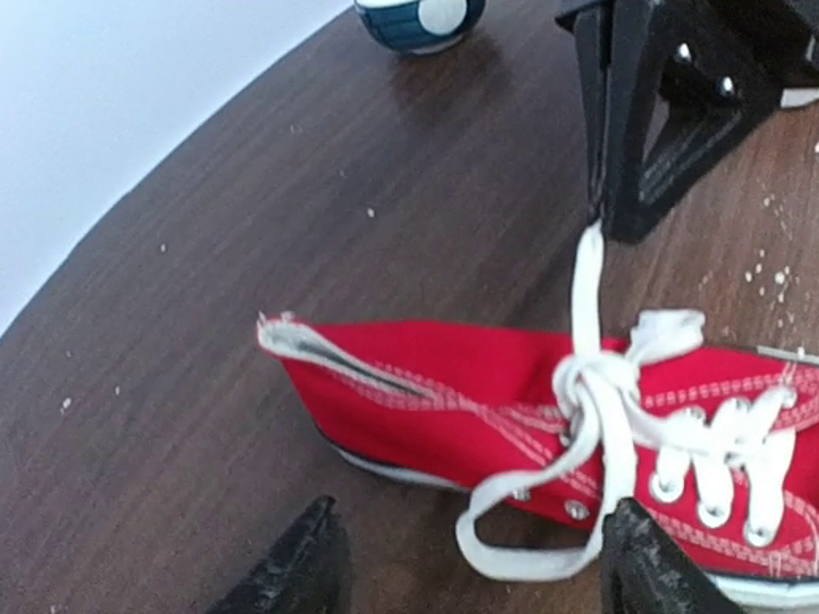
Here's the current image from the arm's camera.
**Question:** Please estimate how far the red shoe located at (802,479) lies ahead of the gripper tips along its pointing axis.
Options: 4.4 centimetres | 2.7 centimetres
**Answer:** 2.7 centimetres

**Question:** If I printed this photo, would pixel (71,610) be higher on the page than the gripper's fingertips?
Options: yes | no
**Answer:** no

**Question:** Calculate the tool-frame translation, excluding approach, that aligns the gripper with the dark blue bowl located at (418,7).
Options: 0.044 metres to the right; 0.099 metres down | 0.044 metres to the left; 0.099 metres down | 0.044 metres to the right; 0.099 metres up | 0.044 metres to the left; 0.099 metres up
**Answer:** 0.044 metres to the left; 0.099 metres up

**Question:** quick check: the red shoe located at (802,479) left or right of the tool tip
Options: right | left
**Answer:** right

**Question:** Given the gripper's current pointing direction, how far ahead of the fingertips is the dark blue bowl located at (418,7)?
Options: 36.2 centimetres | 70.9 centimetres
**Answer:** 36.2 centimetres

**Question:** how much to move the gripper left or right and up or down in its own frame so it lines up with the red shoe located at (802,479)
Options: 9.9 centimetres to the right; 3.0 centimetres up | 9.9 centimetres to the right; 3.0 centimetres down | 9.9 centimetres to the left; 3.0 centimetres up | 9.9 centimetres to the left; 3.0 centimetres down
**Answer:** 9.9 centimetres to the right; 3.0 centimetres down

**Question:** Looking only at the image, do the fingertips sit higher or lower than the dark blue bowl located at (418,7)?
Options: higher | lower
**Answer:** lower

